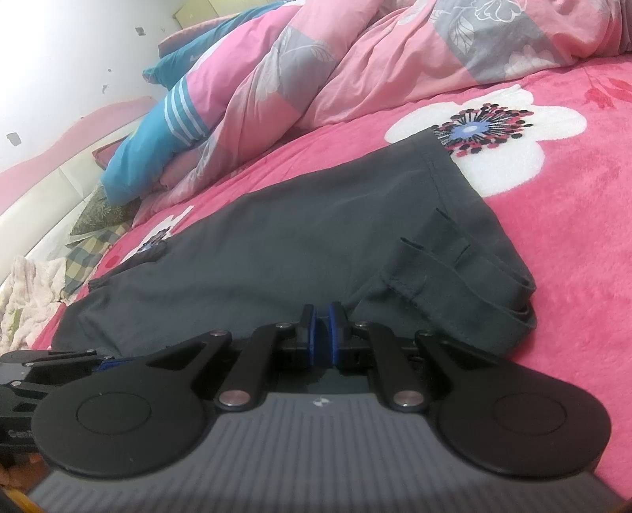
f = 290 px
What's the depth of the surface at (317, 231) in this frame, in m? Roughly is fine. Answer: 0.19m from the camera.
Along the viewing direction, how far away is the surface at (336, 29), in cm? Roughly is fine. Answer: It's about 46cm away.
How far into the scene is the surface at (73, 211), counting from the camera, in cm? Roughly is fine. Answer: The camera is 84cm from the surface at (73, 211).
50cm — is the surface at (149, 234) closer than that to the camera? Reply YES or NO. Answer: NO
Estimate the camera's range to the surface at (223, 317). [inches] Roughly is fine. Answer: 7in.
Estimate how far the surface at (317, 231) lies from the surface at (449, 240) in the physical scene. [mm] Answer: Roughly 94mm.
